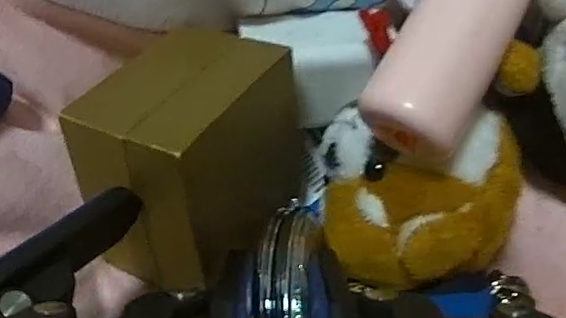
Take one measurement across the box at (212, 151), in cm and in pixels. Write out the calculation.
Actual span ≈ 6.7 cm
Edges: (82, 191), (297, 126)
Apparent span = √((297 − 82)² + (191 − 126)²) = 225 px
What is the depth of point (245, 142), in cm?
16.6
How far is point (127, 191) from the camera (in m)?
0.16
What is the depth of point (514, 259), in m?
0.18
